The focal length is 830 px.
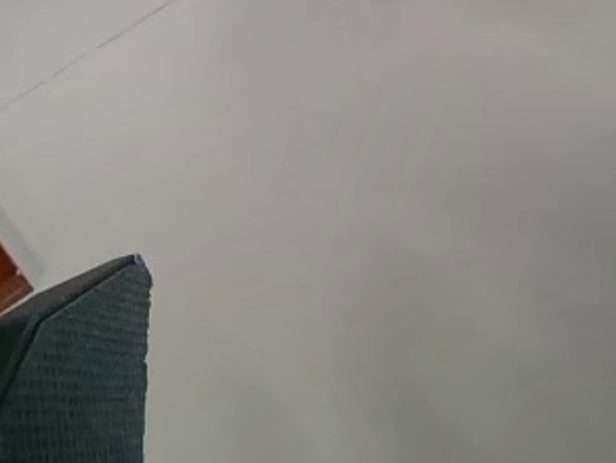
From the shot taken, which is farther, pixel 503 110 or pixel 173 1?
pixel 173 1

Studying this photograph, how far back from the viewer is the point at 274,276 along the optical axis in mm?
213

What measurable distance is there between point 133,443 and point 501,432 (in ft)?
0.298

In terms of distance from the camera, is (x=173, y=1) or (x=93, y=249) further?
(x=173, y=1)

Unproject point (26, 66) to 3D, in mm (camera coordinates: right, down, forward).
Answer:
(-109, -64, 319)

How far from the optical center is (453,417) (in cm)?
17.0

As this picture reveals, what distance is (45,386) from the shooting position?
7.8 cm

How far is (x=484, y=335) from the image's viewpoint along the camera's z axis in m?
0.181

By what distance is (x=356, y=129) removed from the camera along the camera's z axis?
248 millimetres

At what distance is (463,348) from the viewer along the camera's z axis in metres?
0.181

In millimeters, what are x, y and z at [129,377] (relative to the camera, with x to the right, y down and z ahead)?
(-21, 17, 98)

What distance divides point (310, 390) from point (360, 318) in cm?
2.1

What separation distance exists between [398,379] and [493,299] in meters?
0.028

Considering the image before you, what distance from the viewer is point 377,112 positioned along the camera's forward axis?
0.249 m

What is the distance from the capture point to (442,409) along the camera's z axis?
0.172 metres

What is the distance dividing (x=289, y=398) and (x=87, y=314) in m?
0.101

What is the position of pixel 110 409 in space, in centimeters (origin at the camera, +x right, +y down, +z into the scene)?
(-2.1, 1.9, 9.1)

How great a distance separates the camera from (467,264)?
0.197 m

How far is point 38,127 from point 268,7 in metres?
0.096

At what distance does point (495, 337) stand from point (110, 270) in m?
0.103
